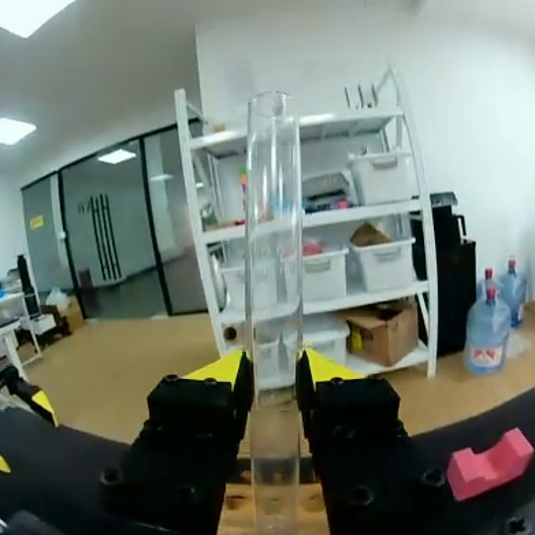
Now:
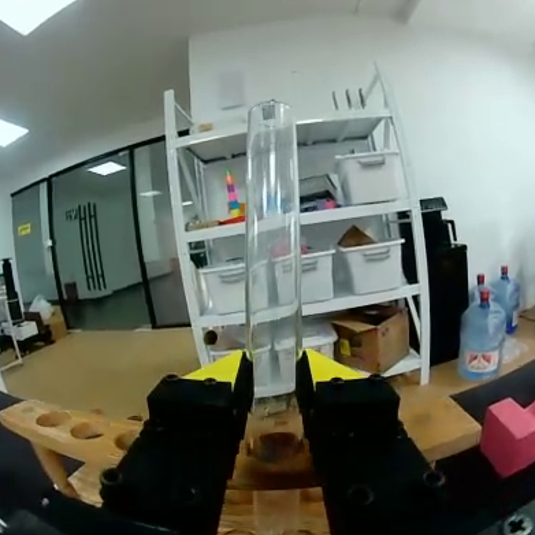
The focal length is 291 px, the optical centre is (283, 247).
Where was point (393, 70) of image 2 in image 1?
[405, 61]
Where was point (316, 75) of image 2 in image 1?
[327, 68]
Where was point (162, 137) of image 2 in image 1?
[173, 127]
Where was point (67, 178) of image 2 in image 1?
[78, 169]
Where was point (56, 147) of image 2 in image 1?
[65, 139]
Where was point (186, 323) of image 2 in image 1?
[203, 310]
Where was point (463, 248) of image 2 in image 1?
[472, 245]
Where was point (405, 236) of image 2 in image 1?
[416, 233]
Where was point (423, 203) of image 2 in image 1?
[433, 197]
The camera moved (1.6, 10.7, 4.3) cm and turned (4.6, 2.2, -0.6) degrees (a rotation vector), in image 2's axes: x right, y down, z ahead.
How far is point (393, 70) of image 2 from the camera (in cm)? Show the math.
In image 1: (405, 61)
Lens distortion: too large to triangulate
Estimated depth ~ 168.6 cm
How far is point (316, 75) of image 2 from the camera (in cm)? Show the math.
In image 1: (327, 68)
Lens distortion: too large to triangulate
Estimated depth ~ 171.2 cm
